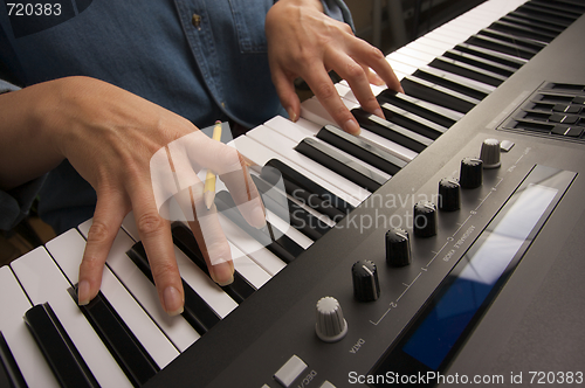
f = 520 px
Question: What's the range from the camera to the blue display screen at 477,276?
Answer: 14.0 inches

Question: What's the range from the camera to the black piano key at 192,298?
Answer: 14.5 inches

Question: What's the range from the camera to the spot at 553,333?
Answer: 12.3 inches

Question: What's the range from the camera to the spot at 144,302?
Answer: 14.7 inches

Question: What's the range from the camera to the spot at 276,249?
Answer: 15.8 inches

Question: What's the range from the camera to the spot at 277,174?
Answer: 18.8 inches

